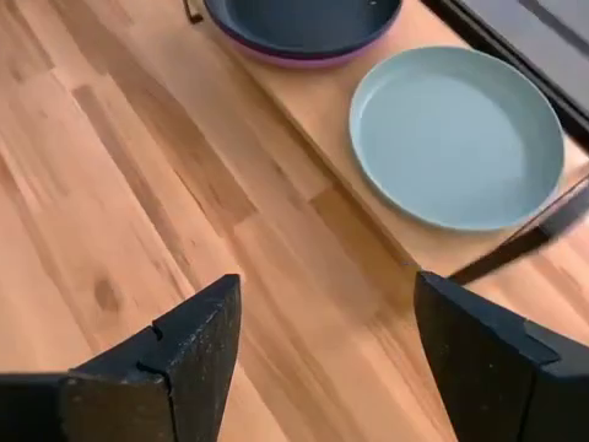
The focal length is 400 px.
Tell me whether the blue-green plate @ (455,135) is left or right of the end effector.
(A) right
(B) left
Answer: (A) right
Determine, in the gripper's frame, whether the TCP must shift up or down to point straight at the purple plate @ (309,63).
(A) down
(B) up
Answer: (B) up
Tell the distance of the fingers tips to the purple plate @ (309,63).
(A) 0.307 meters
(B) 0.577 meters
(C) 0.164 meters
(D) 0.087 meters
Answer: (A) 0.307 meters
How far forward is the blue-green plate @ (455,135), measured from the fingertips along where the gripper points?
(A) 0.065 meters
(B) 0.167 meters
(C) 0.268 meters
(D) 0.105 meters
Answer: (C) 0.268 meters
